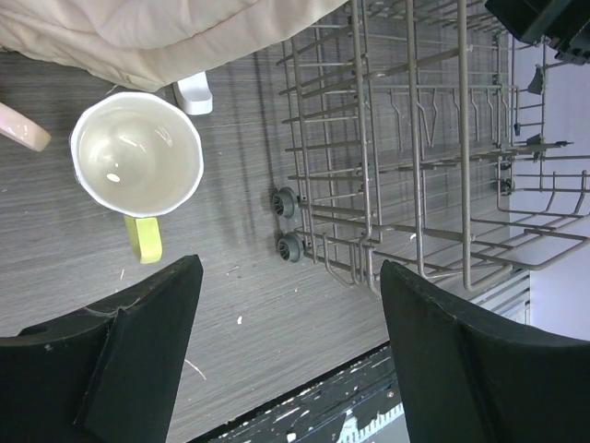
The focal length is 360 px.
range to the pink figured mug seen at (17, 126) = 227 mm
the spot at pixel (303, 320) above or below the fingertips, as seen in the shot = below
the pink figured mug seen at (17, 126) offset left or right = 175 mm left
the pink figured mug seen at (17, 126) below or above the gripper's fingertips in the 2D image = above
